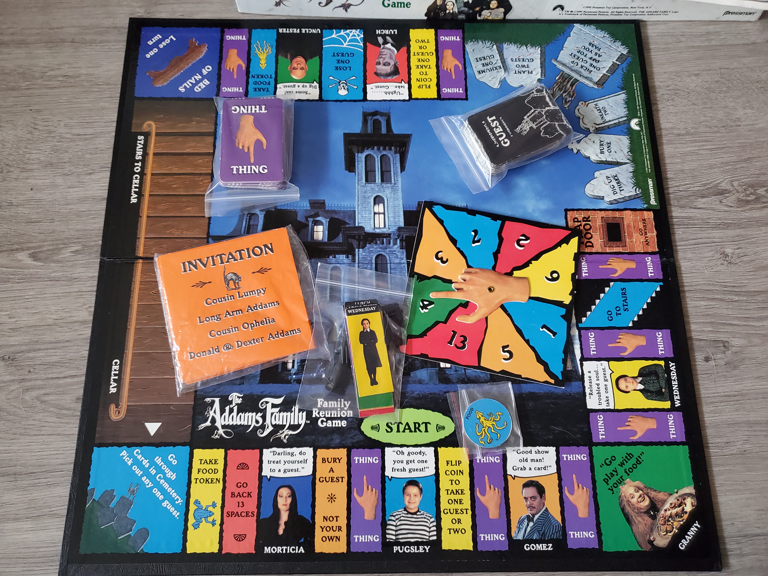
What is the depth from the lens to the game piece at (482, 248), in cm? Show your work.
Opposite edges: (410, 274), (572, 305)
Real span parallel to the image plane ~ 12.9 cm
Span in the image = sqrt((572 - 410)**2 + (305 - 274)**2) = 165 px
Focal length ~ 580 px
Distance from the camera = focal length * real span / span in the image = 580 * 12.9 / 165 = 45.3 cm
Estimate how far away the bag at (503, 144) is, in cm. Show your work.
Opposite edges: (451, 158), (555, 101)
Real span parallel to the image plane ~ 9.9 cm
Span in the image = sqrt((555 - 451)**2 + (158 - 101)**2) = 119 px
Distance from the camera = focal length * real span / span in the image = 580 * 9.9 / 119 = 48.3 cm
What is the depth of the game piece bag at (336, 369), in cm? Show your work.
Opposite edges: (367, 269), (345, 417)
Real span parallel to the image plane ~ 11.2 cm
Span in the image = sqrt((367 - 345)**2 + (417 - 269)**2) = 150 px
Distance from the camera = focal length * real span / span in the image = 580 * 11.2 / 150 = 43.3 cm
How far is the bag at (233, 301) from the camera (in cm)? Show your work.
Opposite edges: (165, 326), (314, 292)
Real span parallel to the image plane ~ 11.7 cm
Span in the image = sqrt((314 - 165)**2 + (326 - 292)**2) = 153 px
Distance from the camera = focal length * real span / span in the image = 580 * 11.7 / 153 = 44.4 cm
